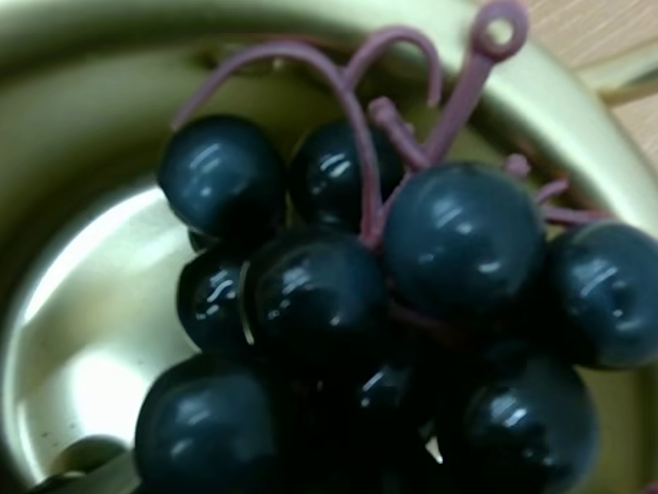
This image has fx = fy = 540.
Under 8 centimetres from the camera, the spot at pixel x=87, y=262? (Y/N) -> N.
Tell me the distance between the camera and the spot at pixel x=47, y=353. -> 13 centimetres.
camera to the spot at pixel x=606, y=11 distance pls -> 15 centimetres.
